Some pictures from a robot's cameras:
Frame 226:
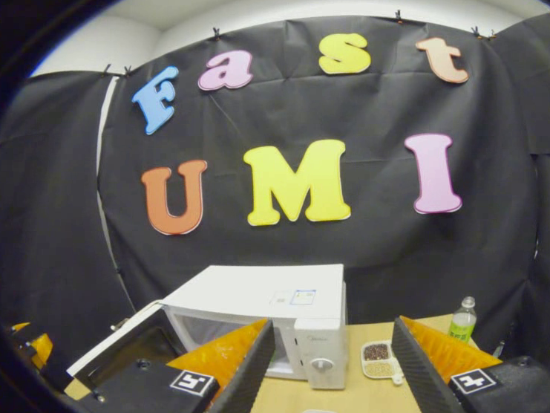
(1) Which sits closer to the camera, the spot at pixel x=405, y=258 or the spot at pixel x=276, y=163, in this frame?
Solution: spot at pixel x=405, y=258
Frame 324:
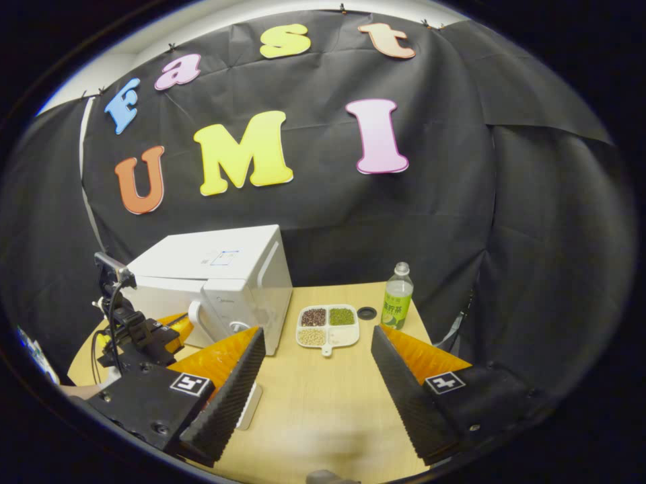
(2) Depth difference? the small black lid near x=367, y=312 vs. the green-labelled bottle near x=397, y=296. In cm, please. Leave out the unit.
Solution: 14.3
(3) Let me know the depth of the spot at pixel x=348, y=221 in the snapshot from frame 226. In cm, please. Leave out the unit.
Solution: 76.5
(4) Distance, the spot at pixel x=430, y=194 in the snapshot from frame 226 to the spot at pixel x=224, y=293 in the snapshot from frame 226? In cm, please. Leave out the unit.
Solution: 69.9
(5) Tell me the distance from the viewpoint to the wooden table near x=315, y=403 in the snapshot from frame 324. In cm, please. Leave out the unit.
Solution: 31.2
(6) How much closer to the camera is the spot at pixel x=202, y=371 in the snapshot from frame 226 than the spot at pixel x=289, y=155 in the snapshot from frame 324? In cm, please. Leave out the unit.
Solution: 59.1
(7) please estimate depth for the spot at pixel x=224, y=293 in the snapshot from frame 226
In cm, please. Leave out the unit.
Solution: 52.5
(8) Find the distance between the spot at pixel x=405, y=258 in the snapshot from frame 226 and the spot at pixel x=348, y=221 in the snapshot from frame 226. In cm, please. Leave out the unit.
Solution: 24.6
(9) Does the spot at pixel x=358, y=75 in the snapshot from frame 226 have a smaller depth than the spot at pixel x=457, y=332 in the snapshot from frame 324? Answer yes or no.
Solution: Yes.
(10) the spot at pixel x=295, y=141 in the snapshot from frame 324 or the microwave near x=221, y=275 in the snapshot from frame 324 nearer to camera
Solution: microwave near x=221, y=275 in the snapshot from frame 324
